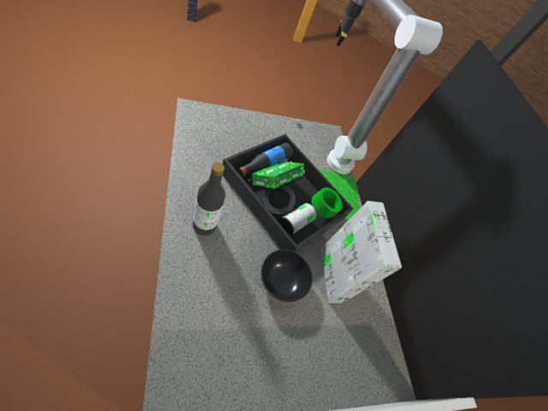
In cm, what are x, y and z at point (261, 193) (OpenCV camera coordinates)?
(-4.5, -4.2, 114.5)

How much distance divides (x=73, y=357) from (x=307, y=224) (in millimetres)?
1166

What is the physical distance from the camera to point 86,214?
5.554 ft

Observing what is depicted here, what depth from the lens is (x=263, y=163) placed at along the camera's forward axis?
44.71 inches

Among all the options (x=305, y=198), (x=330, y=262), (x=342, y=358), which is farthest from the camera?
(x=305, y=198)

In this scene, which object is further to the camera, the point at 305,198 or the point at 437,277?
the point at 437,277

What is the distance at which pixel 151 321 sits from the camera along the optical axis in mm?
1509

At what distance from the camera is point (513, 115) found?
103.9 centimetres

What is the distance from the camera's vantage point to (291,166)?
1128 millimetres

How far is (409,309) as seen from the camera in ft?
4.641

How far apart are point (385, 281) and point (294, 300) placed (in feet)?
2.784

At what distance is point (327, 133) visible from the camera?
1445mm

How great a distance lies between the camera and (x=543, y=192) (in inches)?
36.77

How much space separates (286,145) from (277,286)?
532 mm

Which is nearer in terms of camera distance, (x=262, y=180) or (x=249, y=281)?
(x=249, y=281)

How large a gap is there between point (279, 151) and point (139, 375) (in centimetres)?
115.3

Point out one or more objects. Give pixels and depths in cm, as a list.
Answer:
- bottle [210, 202]: 84.1 cm
- box [360, 253]: 85.3 cm
- can [298, 218]: 105.2 cm

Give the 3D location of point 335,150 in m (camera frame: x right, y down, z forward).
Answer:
(0.253, -0.229, 1.297)
